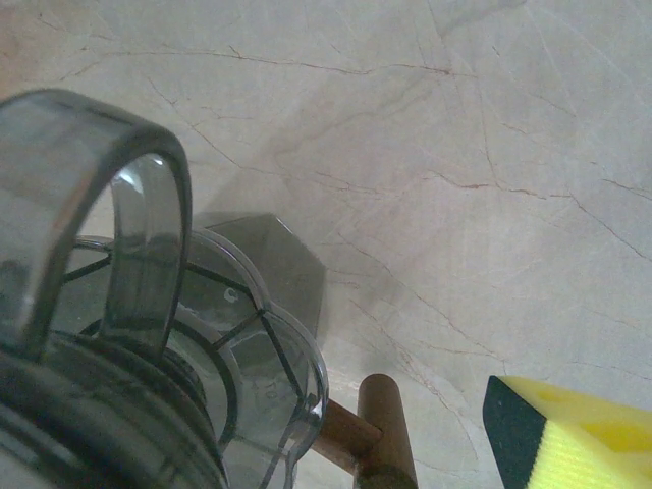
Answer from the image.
From the viewpoint of this shot, is the brown wooden stick near <382, 427> under 100 millimeters away? no
Next, the distance between point <383, 133> and the brown wooden stick near <382, 427>. about 126 millimeters
does point <387, 415> sit further than 80 millimeters away from the lens yes
Depth to point <228, 68>, please. about 188 millimeters
What depth does the camera see point <556, 340> at? about 198 millimeters
